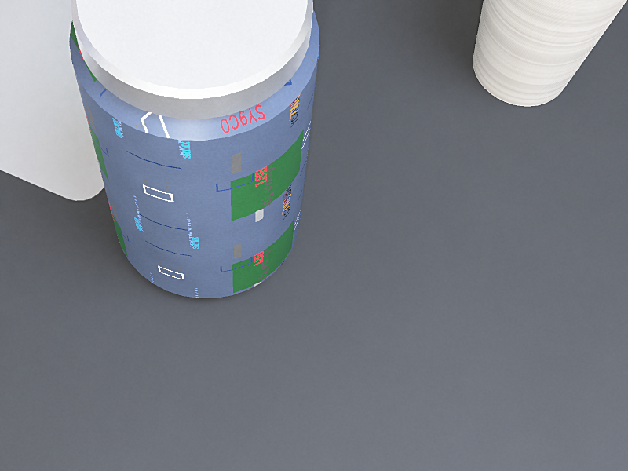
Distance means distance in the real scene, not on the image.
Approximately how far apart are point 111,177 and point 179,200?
3.1 cm

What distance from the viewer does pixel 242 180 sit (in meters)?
0.33

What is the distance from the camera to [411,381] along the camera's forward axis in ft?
1.34

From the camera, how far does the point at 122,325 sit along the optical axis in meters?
0.41

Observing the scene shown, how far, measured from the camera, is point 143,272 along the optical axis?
0.41 meters

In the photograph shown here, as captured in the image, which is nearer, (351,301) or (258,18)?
(258,18)

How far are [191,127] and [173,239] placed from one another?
2.99 inches

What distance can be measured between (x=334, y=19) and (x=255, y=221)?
0.560ft

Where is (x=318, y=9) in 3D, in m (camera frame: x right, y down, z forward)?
(0.002, -0.116, 0.496)

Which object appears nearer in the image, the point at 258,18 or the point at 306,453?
the point at 258,18

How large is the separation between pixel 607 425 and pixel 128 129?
0.24 metres

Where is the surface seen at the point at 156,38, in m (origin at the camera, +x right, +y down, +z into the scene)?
(-0.048, -0.060, 0.293)

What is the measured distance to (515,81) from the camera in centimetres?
45.9

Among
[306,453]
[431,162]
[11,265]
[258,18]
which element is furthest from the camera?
[431,162]

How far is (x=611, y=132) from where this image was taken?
0.47 metres

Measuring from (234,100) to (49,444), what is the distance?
0.581 ft

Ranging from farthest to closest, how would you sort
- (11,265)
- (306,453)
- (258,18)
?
(11,265)
(306,453)
(258,18)

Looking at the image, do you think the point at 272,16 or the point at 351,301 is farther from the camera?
the point at 351,301

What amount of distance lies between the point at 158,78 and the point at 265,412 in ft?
0.55

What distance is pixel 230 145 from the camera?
30.8cm

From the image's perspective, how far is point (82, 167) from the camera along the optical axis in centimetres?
44.5

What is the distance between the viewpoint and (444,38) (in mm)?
493

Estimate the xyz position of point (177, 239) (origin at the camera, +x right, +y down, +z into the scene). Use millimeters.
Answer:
(-51, 1, 365)
